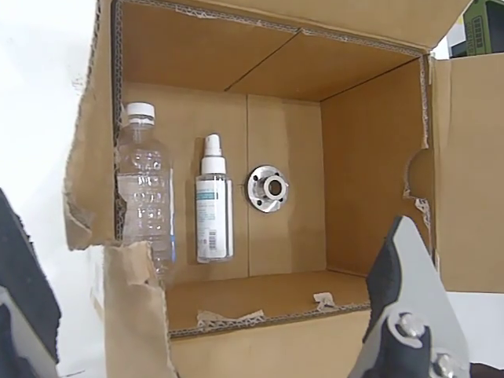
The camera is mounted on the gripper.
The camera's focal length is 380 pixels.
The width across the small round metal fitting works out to 5.3 centimeters.
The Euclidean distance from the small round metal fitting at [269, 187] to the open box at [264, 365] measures 23.9 centimeters.
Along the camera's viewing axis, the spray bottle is 40.2 centimeters out.
